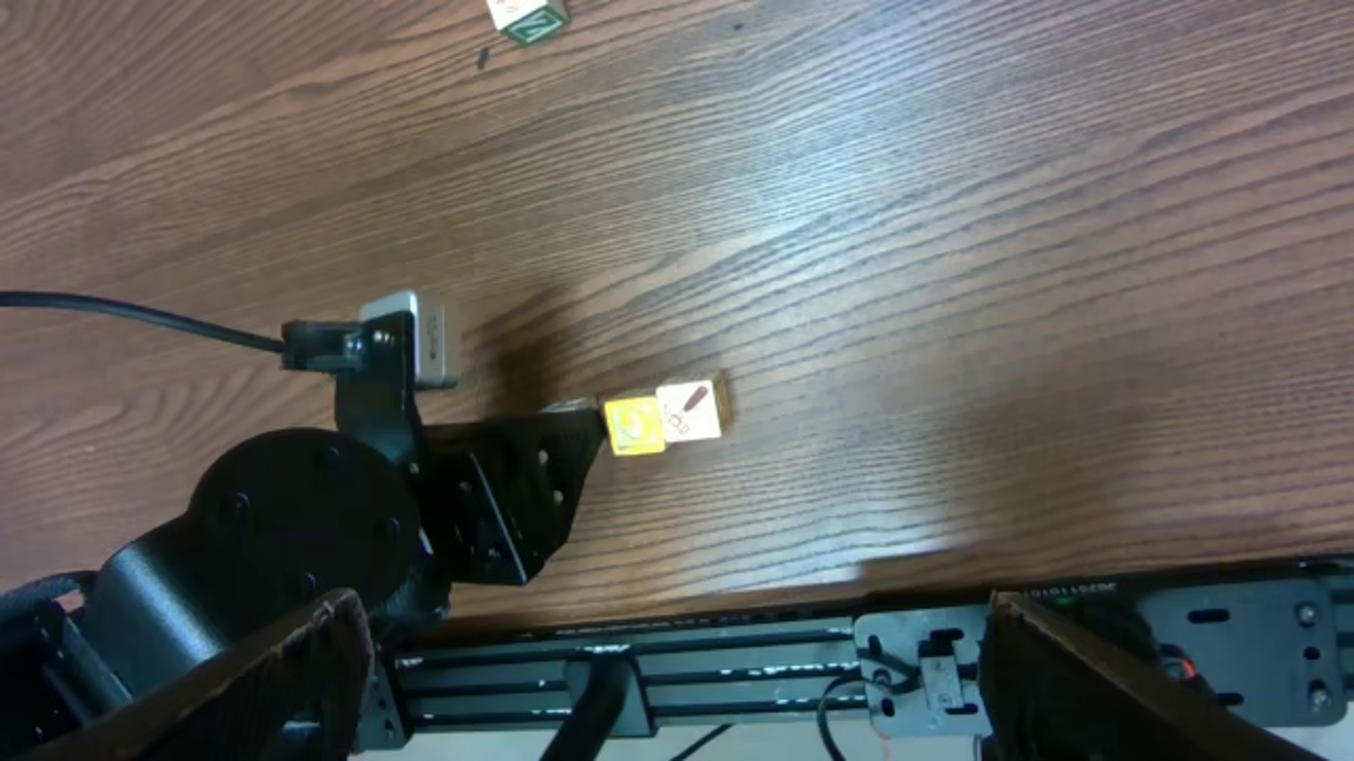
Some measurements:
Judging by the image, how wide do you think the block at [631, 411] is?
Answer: About 2.9 centimetres
